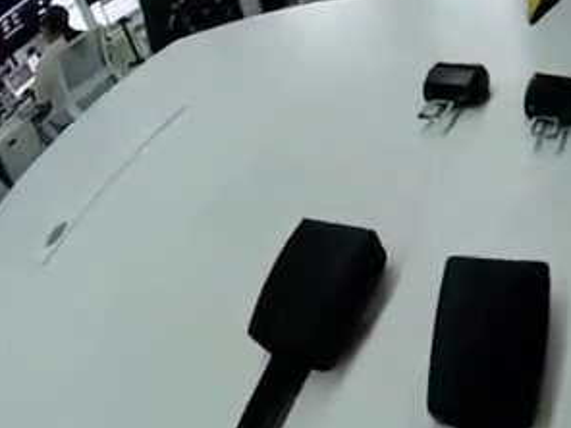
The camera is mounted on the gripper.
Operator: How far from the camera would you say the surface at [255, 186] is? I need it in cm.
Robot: 33.3 centimeters
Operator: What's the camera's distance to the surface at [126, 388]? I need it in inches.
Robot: 9.4 inches
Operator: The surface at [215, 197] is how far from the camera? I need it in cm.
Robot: 34.5 centimeters
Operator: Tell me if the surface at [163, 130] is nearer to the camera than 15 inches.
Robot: no
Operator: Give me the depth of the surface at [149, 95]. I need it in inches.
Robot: 27.5 inches
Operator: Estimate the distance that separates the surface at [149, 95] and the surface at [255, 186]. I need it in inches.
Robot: 18.7 inches
